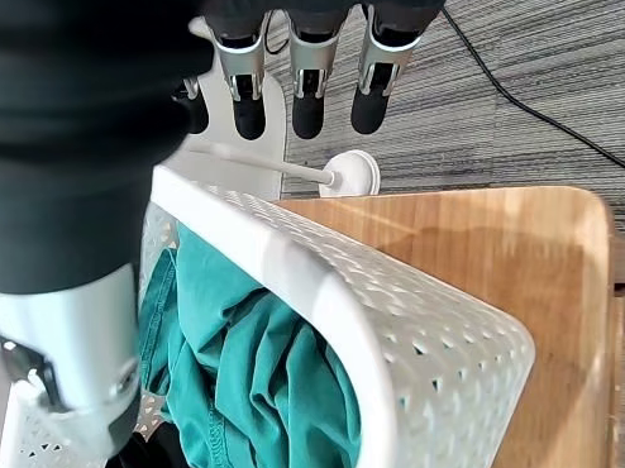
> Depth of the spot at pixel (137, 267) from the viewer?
I'd estimate 79 mm.
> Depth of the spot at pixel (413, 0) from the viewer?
I'd estimate 90 mm.
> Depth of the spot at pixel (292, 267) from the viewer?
I'd estimate 108 mm.
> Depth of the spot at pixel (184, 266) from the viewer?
I'd estimate 223 mm.
